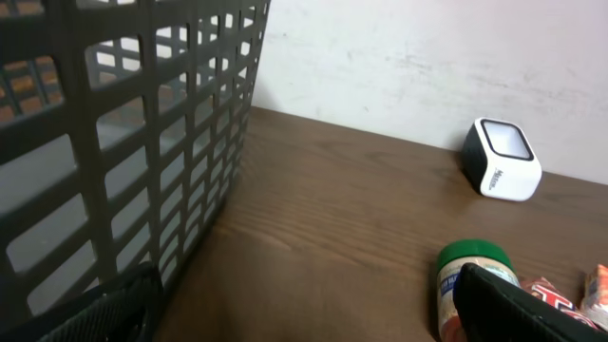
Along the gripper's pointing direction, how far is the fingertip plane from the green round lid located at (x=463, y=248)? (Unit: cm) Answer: 15.2 cm
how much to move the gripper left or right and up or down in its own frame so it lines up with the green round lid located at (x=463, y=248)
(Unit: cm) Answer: 14.4 cm right and 11.5 cm down
